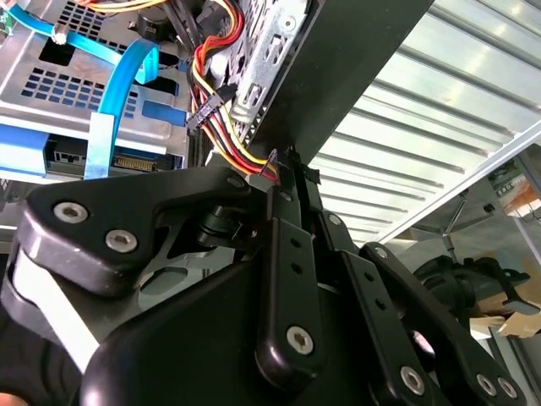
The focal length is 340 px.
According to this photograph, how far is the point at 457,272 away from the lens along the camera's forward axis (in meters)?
1.969

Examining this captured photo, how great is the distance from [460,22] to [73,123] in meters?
0.326

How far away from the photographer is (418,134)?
0.422 metres

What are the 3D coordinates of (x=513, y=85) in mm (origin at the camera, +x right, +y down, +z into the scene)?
(271, -128, 367)

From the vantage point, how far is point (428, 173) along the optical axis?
49.6 centimetres

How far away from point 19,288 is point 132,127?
0.137 m

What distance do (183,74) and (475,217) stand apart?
8.191 ft

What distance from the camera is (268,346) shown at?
63 millimetres

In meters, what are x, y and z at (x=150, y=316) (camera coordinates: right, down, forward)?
(-0.022, 0.022, 0.063)

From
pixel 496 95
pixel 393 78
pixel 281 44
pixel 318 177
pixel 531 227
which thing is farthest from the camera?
pixel 531 227

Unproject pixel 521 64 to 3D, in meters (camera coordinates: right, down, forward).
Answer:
(0.262, -0.142, 0.344)

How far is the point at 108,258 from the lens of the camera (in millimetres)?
67

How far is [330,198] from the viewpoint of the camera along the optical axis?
52.9cm

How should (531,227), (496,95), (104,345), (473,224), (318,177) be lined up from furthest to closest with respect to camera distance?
(473,224)
(531,227)
(496,95)
(318,177)
(104,345)

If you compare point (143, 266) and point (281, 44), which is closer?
point (143, 266)

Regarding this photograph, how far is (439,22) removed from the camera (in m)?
0.297

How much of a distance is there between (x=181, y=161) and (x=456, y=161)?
0.420 metres

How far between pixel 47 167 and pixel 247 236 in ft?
0.478

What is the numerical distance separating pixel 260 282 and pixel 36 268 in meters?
0.049

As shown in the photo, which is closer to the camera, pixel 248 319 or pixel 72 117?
pixel 248 319

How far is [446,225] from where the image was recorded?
2249 millimetres

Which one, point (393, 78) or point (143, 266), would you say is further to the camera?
point (393, 78)

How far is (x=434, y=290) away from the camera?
6.564 ft
